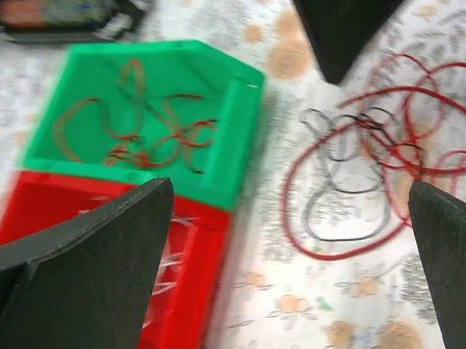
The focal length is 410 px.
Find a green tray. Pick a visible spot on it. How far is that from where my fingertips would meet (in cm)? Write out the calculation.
Where the fingertips would meet: pixel (290, 191), depth ≈ 14.9 cm
Green tray: pixel (179, 68), depth ≈ 34.8 cm
Forward = object depth − fingertip depth = 34.8 − 14.9 = 19.9 cm
Right of the fingertips ≈ -9.7 cm
Down from the fingertips ≈ -8.1 cm
Distance = √(forward² + right² + down²) = √(19.9² + (-9.7)² + (-8.1)²) = 23.6 cm
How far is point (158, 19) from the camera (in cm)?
46.7
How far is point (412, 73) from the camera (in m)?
0.34
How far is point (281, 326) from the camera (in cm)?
29.6
